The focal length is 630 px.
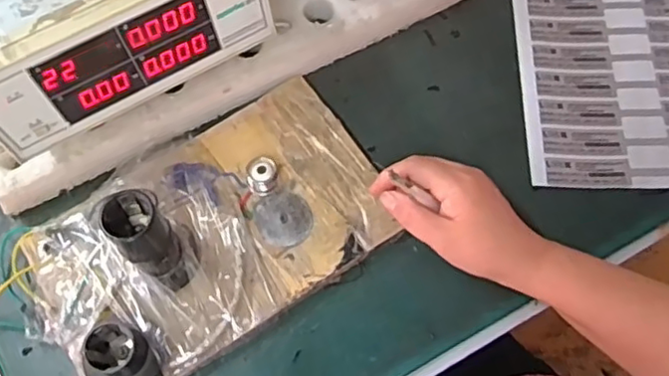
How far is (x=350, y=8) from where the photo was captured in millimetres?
548

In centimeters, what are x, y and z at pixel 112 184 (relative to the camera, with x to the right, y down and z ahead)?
(-17.8, -0.3, 50.9)

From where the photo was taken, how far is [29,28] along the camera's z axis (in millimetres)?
399

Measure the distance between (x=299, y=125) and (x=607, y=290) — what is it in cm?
26.7

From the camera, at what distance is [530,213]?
51.2 centimetres

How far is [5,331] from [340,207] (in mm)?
277

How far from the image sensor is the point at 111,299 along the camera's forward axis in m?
0.461

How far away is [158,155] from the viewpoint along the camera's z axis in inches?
20.83

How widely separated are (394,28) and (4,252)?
37.7 centimetres

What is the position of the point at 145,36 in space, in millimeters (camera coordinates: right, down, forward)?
(-127, -102, 429)

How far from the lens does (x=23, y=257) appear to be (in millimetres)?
495

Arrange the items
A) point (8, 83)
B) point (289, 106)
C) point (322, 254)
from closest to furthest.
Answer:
point (8, 83) → point (322, 254) → point (289, 106)

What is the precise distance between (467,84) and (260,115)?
0.184m

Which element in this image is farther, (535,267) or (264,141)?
(264,141)

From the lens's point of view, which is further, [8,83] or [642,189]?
[642,189]

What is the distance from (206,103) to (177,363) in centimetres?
21.0

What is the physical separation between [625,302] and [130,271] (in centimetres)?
35.1

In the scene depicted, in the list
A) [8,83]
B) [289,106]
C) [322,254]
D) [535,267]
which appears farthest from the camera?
[289,106]

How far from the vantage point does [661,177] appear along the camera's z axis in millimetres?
520

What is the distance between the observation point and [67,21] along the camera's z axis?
398 mm

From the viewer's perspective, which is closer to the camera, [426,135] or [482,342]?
[482,342]

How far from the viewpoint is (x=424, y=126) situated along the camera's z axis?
1.790ft

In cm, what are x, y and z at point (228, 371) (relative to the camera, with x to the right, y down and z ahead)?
(-8.0, 13.9, 47.4)
